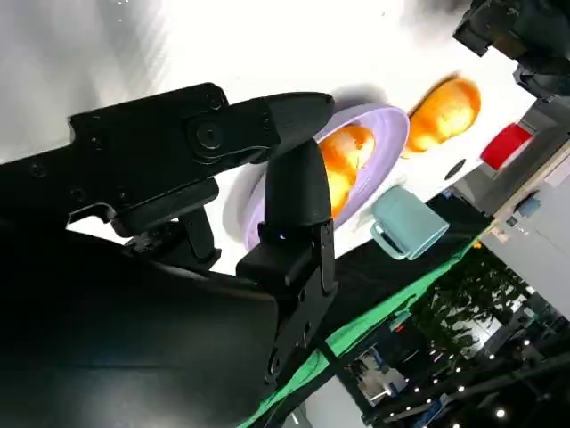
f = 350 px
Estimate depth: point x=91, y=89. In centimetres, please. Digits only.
15.6
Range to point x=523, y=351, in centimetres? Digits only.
408.1
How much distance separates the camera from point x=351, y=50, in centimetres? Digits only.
24.3
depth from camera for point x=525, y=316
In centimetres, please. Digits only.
396.3
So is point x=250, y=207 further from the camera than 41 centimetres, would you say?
no
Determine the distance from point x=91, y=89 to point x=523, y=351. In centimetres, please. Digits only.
515.0
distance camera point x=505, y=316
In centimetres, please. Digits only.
387.2
